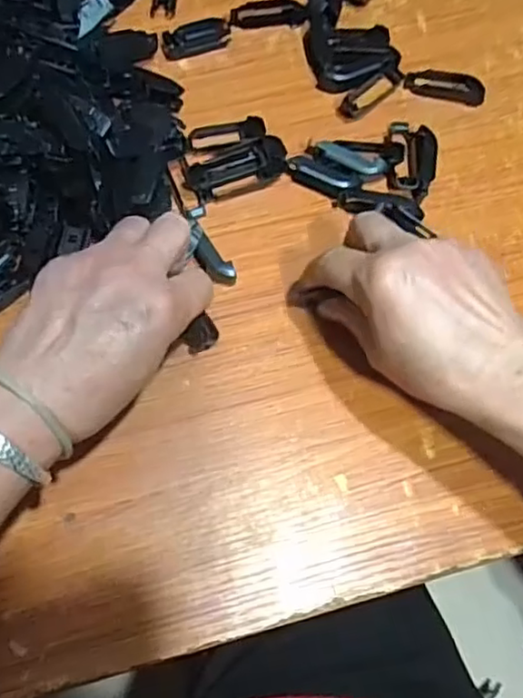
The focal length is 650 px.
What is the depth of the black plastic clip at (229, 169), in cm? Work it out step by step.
Endpoints: (183, 186), (286, 152)
Real size: about 7.4 cm
Apparent size = sqrt((286 - 183)^2 + (186 - 152)^2) = 108 px
Depth = focal length * real size / apparent size = 650 * 7.4 / 108 = 44.5 cm
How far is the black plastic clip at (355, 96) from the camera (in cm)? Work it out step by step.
Endpoints: (342, 118), (396, 76)
Real size: about 4.9 cm
Apparent size = sqrt((396 - 342)^2 + (118 - 76)^2) = 68 px
Depth = focal length * real size / apparent size = 650 * 4.9 / 68 = 46.8 cm
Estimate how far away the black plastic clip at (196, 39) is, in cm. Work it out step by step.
Endpoints: (161, 47), (230, 29)
Real size: about 5.2 cm
Apparent size = sqrt((230 - 161)^2 + (47 - 29)^2) = 71 px
Depth = focal length * real size / apparent size = 650 * 5.2 / 71 = 47.6 cm
